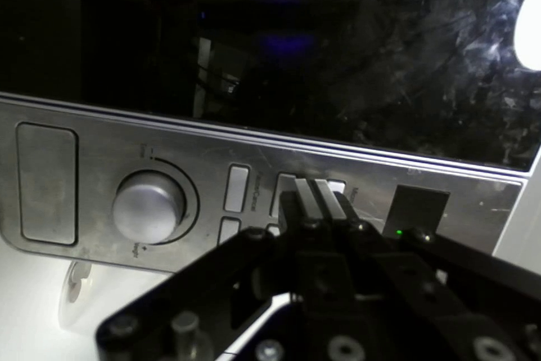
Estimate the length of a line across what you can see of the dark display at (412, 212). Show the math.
Real size ≈ 2.4 cm
Edge pixels: (390, 206), (440, 221)
Size in the image = √((440 − 390)² + (221 − 206)²) = 52 px
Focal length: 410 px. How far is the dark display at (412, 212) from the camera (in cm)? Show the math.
Distance = focal length × real size ÷ size in the image = 410 × 2.4 ÷ 52 = 18.9 cm
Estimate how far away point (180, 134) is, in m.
0.183
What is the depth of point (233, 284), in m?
0.102
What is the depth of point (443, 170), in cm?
17.9
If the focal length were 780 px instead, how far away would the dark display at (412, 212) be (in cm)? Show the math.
Distance = focal length × real size ÷ size in the image = 780 × 2.4 ÷ 52 = 36.0 cm
